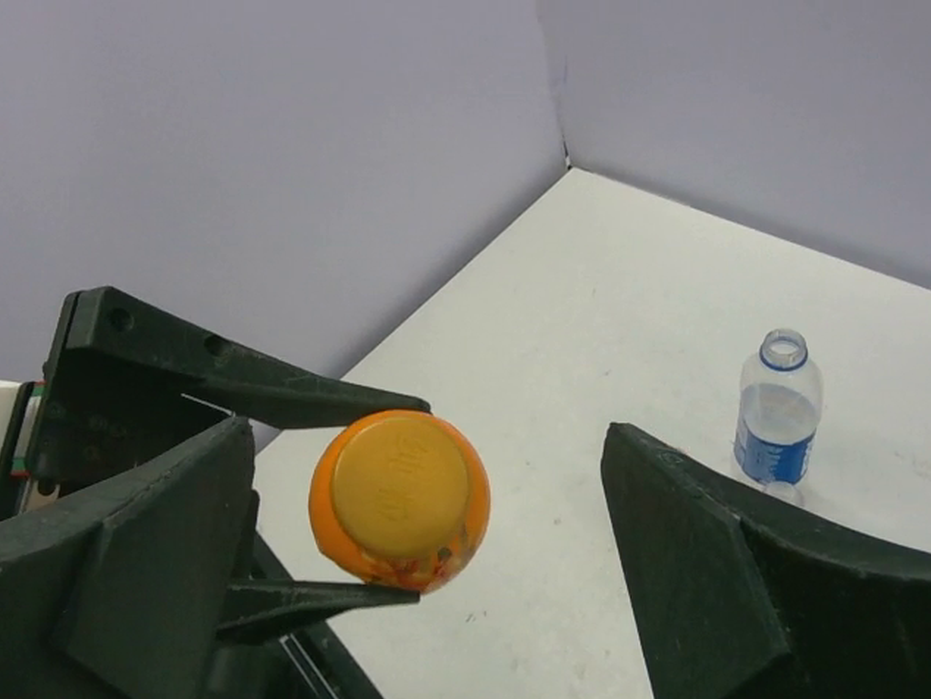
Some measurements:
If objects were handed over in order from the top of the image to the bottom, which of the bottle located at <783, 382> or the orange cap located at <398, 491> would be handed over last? the orange cap
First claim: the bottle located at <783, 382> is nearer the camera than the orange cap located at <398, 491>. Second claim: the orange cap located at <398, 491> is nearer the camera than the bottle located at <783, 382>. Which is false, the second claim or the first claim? the first claim
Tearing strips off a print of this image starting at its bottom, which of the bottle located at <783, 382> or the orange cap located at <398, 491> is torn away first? the orange cap
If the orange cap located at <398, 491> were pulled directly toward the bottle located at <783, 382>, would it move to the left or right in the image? right
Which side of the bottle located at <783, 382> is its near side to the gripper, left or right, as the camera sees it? left
